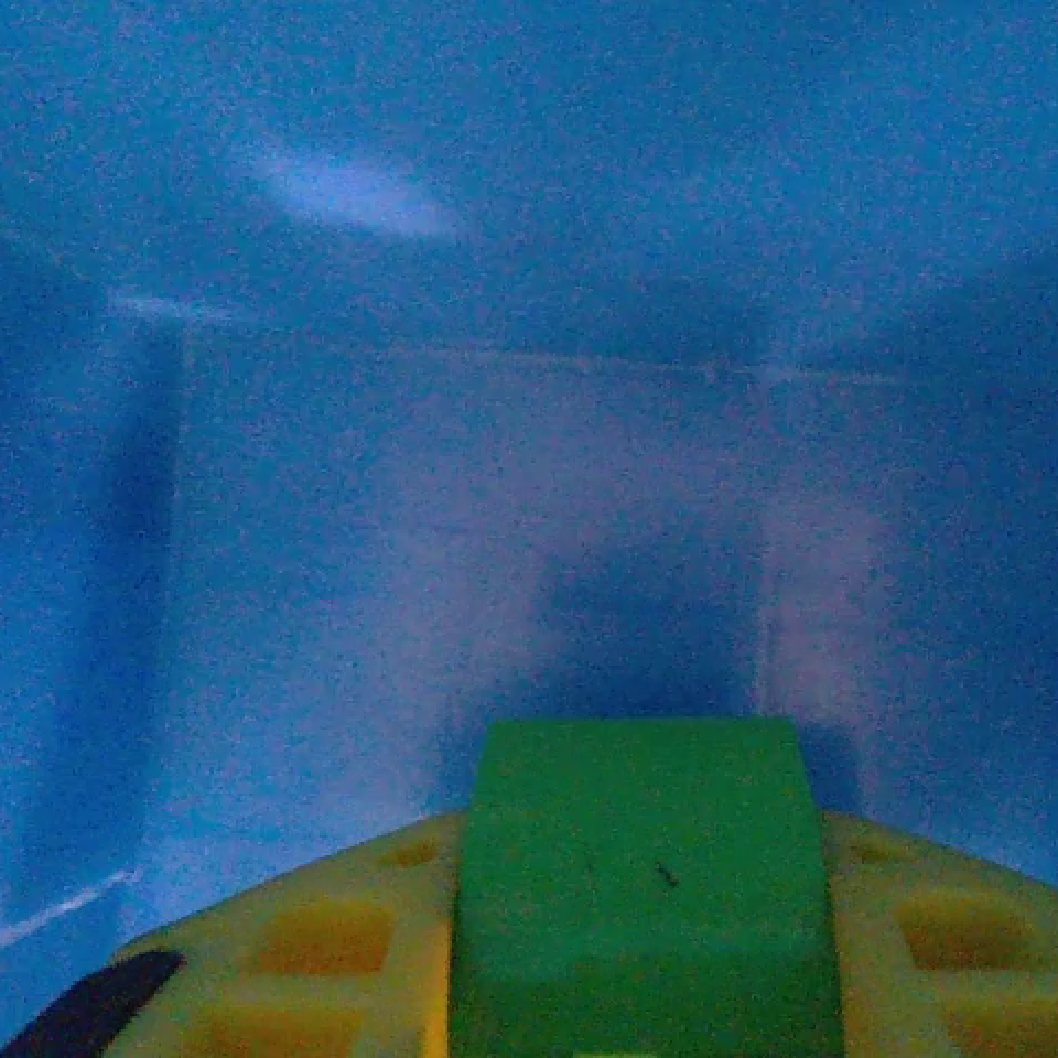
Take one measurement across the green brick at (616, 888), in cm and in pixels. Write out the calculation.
Actual size: about 3.1 cm
Edge pixels: (459, 888), (825, 888)
Size in pixels = 825 - 459 = 366 px
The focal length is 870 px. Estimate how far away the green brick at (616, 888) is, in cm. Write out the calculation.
Depth = focal length * actual size / size in pixels = 870 * 3.1 / 366 = 7.4 cm
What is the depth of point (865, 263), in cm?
8.3
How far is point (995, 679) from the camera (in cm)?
11.6
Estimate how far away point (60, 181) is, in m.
0.08
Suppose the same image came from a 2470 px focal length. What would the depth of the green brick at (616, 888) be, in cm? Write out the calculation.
Depth = focal length * actual size / size in pixels = 2470 * 3.1 / 366 = 20.9 cm
